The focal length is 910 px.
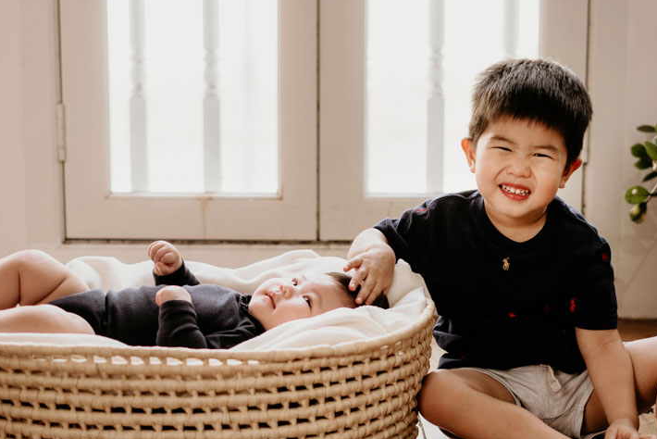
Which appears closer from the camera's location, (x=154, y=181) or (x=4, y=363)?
(x=4, y=363)

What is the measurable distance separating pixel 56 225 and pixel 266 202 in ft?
1.66

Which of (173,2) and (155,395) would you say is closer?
(155,395)

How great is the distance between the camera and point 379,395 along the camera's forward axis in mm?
1265

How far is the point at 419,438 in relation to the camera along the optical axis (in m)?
1.47

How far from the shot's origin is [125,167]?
7.21 feet

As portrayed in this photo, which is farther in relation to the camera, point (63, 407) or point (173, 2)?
point (173, 2)

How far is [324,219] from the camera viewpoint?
2179 mm

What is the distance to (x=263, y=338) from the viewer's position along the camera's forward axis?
1.30 meters

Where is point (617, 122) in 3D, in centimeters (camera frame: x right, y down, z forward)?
(67, -22, 214)

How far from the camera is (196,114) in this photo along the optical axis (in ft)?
7.21

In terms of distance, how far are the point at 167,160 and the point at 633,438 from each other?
133 centimetres

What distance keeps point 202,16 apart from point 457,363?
1120 millimetres

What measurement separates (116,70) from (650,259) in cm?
135

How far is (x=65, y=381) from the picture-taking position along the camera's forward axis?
3.75 feet

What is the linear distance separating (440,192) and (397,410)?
0.99 meters

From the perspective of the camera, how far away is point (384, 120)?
2.20m

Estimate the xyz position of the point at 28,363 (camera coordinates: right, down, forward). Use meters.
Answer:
(-0.38, 0.18, 1.14)

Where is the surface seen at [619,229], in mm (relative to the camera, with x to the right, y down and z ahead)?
(688, 23, 2171)

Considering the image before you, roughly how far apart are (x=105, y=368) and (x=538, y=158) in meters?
0.68

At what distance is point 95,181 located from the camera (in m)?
2.16
